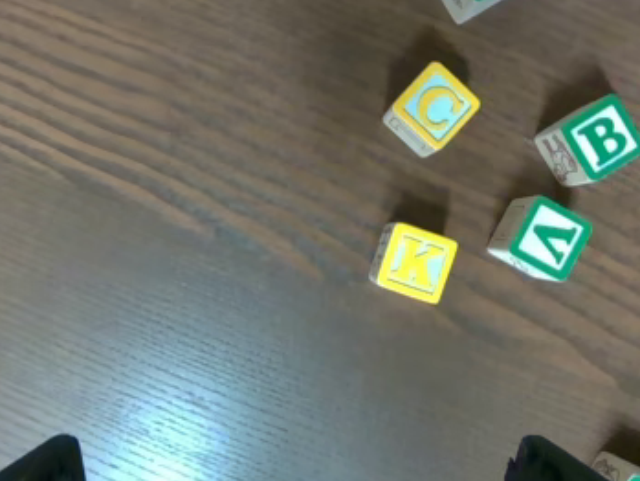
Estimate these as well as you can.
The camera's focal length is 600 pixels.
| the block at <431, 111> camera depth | 26.8 cm |
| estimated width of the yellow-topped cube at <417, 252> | 3.3 cm |
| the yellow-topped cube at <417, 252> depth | 26.9 cm |
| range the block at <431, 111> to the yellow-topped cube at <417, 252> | 6.4 cm |
